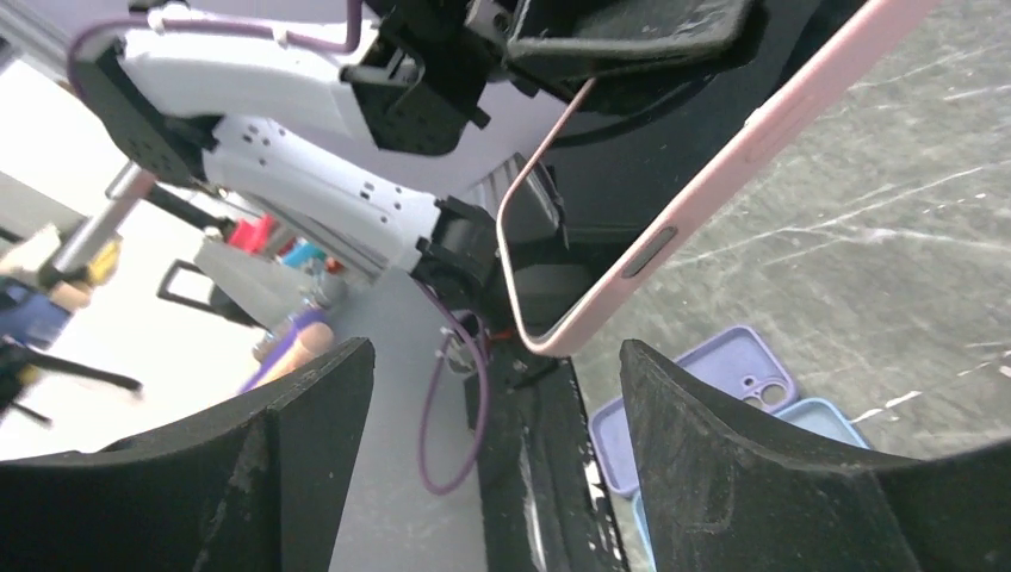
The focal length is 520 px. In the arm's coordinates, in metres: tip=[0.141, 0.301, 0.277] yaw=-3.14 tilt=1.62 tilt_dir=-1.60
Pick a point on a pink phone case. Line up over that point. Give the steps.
Pink phone case: at (868, 36)
Where the gripper would land: (776, 564)
Error right in the picture ≈ 0.108 m
Error up in the picture ≈ 0.014 m
Picture right, in the arm's axes = (cos(yaw), sin(yaw)) = (cos(-3.14), sin(-3.14)) = (-1.000, -0.002)
Picture up, in the arm's axes = (-sin(yaw), cos(yaw)) = (0.002, -1.000)
Move = error right * picture right + error up * picture up = 0.108 * (-1.000, -0.002) + 0.014 * (0.002, -1.000) = (-0.108, -0.014) m
New position = tip + move = (0.141, 0.301) + (-0.108, -0.014) = (0.033, 0.287) m
Length of the move = sqrt((-0.108)^2 + (-0.014)^2) = 0.109 m
Lined up before moving (within 0.02 m)? 0.109 >= 0.02, so no
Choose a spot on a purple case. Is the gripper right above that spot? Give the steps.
Purple case: at (731, 362)
Where the gripper would land: (776, 564)
Error right in the picture ≈ 0.012 m (measured in the arm's xy plane; from this camera angle, the point appears left of the landing spot)
Error up in the picture ≈ 0.136 m
Picture right, in the arm's axes = (cos(yaw), sin(yaw)) = (cos(-3.14), sin(-3.14)) = (-1.000, -0.002)
Picture up, in the arm's axes = (-sin(yaw), cos(yaw)) = (0.002, -1.000)
Move = error right * picture right + error up * picture up = 0.012 * (-1.000, -0.002) + 0.136 * (0.002, -1.000) = (-0.012, -0.136) m
New position = tip + move = (0.141, 0.301) + (-0.012, -0.136) = (0.129, 0.165) m
Length of the move = sqrt((-0.012)^2 + (-0.136)^2) = 0.137 m
Lined up (within 0.02 m)? 0.137 >= 0.02, so no
